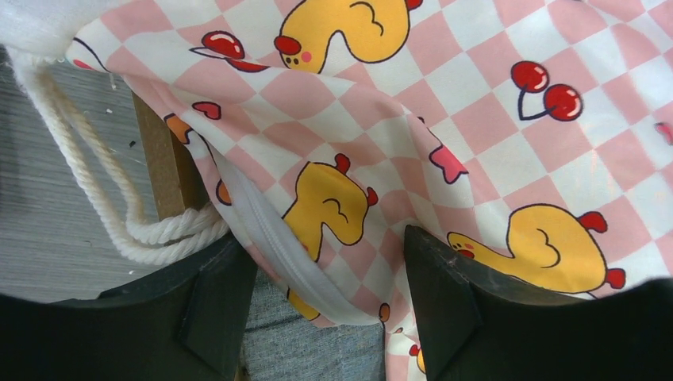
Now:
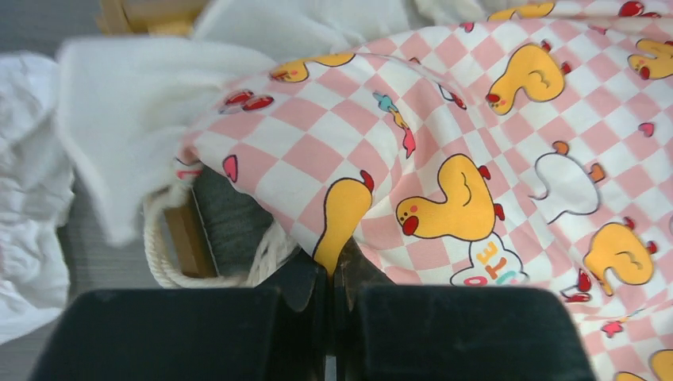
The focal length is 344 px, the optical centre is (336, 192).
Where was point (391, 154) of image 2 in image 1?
out of view
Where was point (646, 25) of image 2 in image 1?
out of view
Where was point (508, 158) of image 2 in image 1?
out of view
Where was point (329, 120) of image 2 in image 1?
out of view
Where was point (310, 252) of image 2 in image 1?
on the gripper
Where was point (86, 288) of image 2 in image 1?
[15, 206]
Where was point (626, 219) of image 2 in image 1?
out of view
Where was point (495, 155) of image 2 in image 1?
out of view
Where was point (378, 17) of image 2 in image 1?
out of view
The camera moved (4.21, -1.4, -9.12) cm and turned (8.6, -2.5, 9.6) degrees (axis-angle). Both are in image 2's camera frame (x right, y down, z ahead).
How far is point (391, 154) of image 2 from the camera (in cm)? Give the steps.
Match in image 1: out of view, so can't triangulate
Depth by eye ≈ 13.7 cm
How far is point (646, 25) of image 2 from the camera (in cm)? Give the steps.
Match in image 1: out of view, so can't triangulate
Depth by eye ≈ 21.9 cm
